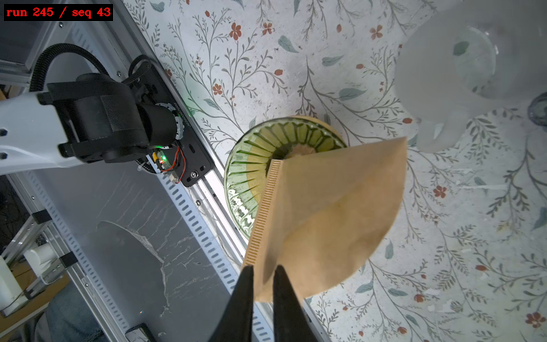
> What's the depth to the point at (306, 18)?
approximately 23.9 centimeters
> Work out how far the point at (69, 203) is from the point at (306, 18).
approximately 62.2 centimeters
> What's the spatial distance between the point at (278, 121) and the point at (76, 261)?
approximately 66.8 centimeters
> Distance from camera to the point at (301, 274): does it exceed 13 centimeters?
nope
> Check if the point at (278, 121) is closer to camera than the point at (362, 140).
yep
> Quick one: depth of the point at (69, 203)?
approximately 46.0 centimeters
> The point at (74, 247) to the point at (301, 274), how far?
approximately 65.1 centimeters
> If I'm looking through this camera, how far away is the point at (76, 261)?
approximately 49.3 centimeters
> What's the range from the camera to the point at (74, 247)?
approximately 48.9 centimeters
